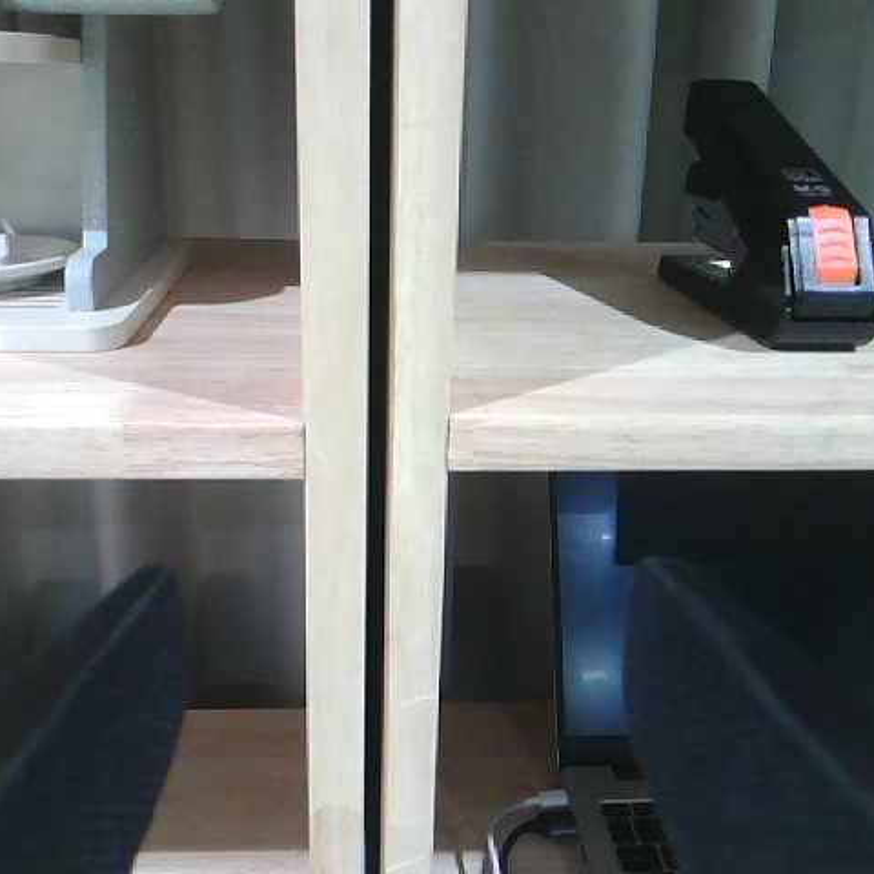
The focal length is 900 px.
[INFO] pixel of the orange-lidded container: no orange-lidded container visible
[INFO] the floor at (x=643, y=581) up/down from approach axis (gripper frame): no floor in view
